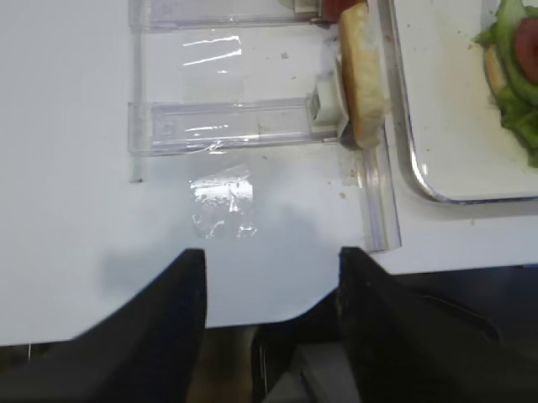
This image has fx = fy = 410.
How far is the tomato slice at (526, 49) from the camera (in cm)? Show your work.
Real span ≈ 4.4 cm
Edges: (526, 18), (526, 76)
Apparent span = 76 - 18 = 58 px
Distance from the camera = focal length · real span / apparent span = 410 · 4.4 / 58 = 31.1 cm
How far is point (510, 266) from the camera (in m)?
0.298
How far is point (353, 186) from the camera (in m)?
0.304
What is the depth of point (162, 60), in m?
0.319
